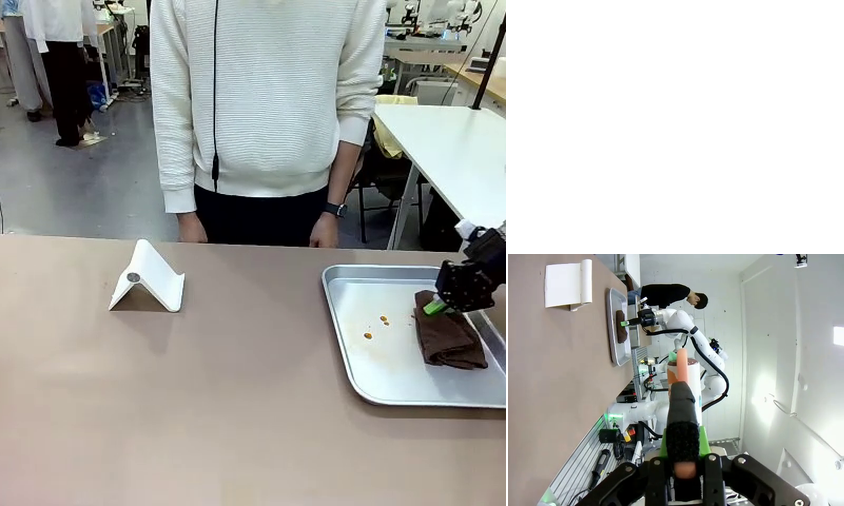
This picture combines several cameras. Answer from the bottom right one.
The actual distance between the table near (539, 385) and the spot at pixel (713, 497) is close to 382 millimeters.
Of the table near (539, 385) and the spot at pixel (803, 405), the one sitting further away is the spot at pixel (803, 405).
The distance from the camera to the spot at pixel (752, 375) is 3727 millimeters.
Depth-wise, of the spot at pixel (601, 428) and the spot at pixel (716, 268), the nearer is the spot at pixel (601, 428).
